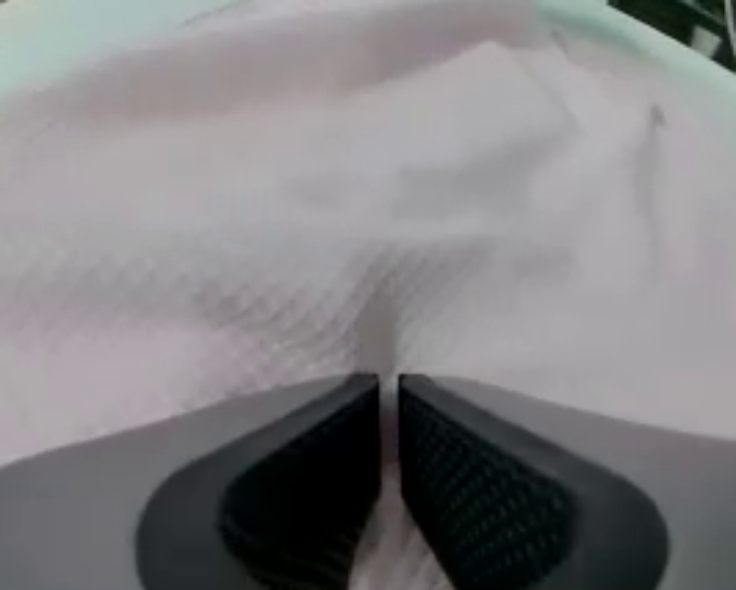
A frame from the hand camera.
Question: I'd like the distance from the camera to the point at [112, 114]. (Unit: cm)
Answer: About 15.7 centimetres from the camera.

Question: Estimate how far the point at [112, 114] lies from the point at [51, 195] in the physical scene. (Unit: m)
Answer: I get 0.049 metres.

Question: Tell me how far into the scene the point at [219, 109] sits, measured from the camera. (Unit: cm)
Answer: Somewhere near 17.3 centimetres.

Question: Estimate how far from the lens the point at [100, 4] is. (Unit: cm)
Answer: 21.1 centimetres.

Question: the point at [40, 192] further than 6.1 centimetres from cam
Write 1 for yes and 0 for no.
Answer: 1

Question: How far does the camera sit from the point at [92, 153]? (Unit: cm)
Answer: Depth: 14.8 centimetres.

